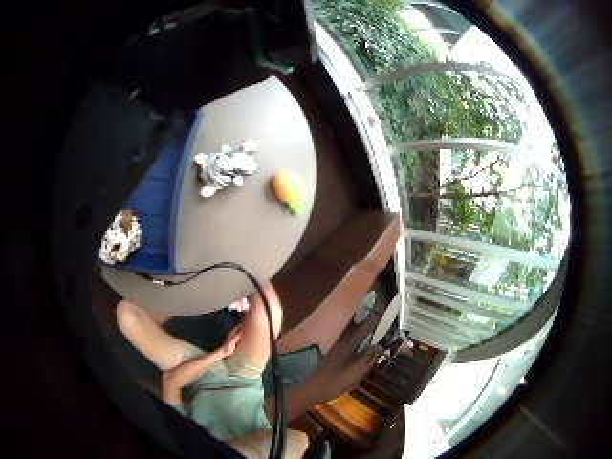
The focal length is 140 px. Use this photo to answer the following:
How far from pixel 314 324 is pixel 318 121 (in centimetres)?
156.3

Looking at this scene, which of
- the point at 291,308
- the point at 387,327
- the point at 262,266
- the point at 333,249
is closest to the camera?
the point at 262,266

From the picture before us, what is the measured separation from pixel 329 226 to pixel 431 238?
128.6 cm

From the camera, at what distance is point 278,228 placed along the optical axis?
0.495 meters

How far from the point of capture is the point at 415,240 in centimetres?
163.3

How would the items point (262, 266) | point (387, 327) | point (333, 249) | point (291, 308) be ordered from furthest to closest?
point (387, 327) → point (333, 249) → point (291, 308) → point (262, 266)

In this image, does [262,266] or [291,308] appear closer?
[262,266]

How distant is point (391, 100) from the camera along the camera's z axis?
88.3 cm

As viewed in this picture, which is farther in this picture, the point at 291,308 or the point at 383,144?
the point at 383,144

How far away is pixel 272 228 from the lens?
1.580 ft

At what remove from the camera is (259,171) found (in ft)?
1.403

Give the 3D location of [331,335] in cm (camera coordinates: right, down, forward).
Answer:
(15.4, 83.4, 86.8)

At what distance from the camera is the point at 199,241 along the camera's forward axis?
34.7 cm

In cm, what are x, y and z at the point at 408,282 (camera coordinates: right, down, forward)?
(182.8, 114.4, 224.9)

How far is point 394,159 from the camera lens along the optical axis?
1.250 meters

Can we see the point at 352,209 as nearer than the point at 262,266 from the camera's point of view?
No

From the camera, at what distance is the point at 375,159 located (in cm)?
107.3

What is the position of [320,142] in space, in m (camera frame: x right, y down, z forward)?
(0.086, -0.695, 1.175)

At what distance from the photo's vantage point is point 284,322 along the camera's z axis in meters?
0.735

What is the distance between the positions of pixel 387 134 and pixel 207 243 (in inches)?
62.18

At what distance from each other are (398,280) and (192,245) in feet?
8.126

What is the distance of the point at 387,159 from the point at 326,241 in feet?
3.277

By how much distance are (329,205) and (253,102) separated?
1027mm
